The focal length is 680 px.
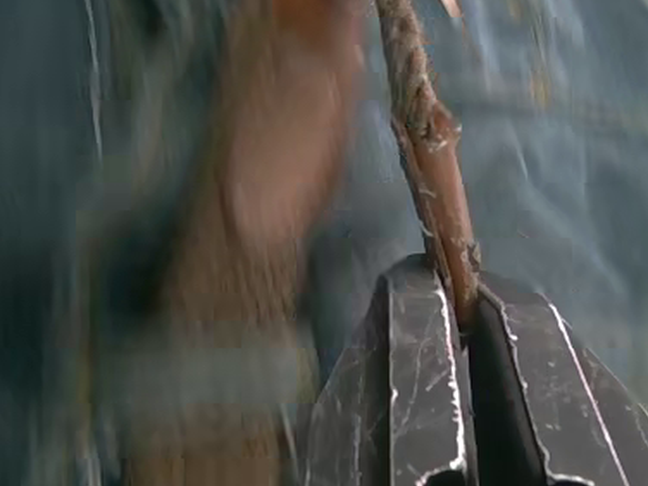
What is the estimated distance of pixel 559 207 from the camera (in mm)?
224

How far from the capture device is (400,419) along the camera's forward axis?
0.064 meters

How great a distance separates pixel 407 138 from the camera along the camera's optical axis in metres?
0.093

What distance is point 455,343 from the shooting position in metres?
0.076

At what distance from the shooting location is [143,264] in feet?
0.313

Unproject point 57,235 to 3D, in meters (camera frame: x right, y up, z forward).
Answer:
(-0.034, 0.001, 0.092)

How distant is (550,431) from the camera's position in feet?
0.208

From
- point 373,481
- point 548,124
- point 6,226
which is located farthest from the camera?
point 548,124

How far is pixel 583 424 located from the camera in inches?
2.53

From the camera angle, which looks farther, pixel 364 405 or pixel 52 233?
pixel 52 233

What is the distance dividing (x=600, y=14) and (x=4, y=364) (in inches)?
10.71

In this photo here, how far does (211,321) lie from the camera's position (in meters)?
0.096

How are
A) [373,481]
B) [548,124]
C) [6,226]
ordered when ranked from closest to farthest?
[373,481] < [6,226] < [548,124]

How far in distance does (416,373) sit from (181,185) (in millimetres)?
46

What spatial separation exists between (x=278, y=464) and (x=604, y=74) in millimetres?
233

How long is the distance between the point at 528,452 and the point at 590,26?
0.815ft

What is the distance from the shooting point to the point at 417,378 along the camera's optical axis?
0.069 metres

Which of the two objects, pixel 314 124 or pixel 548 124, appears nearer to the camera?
pixel 314 124

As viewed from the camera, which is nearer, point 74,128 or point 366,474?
point 366,474

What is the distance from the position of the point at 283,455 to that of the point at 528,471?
4.1 centimetres

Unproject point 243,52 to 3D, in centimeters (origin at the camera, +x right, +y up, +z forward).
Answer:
(-1.2, 2.8, 10.1)

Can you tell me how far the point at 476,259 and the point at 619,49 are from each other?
24.0 centimetres

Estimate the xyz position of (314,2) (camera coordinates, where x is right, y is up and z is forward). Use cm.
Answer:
(-0.1, 3.7, 10.3)
